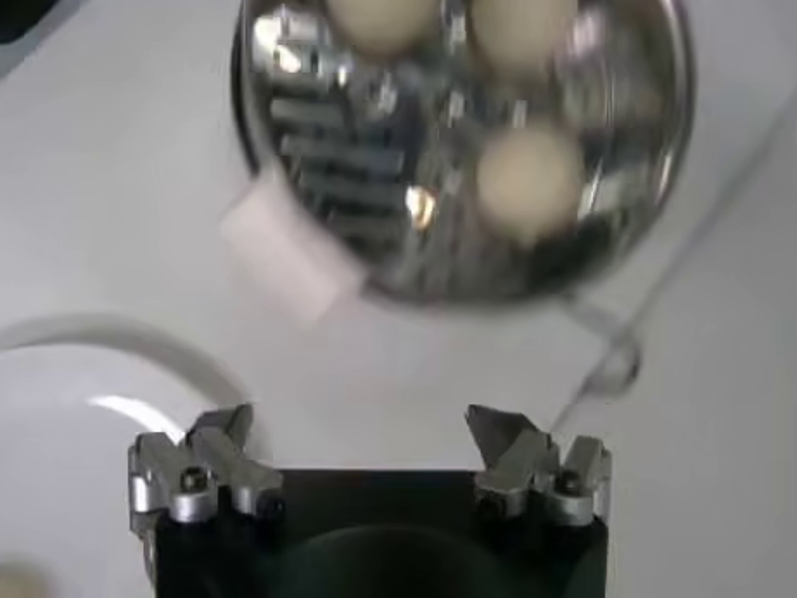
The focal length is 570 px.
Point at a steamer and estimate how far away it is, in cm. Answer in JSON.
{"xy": [346, 154], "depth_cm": 38.3}
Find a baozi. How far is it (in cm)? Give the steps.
Pixel: (531, 177)
Endpoints: (507, 133), (555, 230)
Span in the image = √((555 − 507)² + (230 − 133)²) = 108 px
Physical span ≈ 7.4 cm
Depth = focal length × physical span ÷ span in the image = 570 × 7.4 ÷ 108 = 39.1 cm
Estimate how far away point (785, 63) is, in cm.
65.7
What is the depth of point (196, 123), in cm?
50.0
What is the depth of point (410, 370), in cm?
54.9
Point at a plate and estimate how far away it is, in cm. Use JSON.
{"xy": [2, 431], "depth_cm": 45.4}
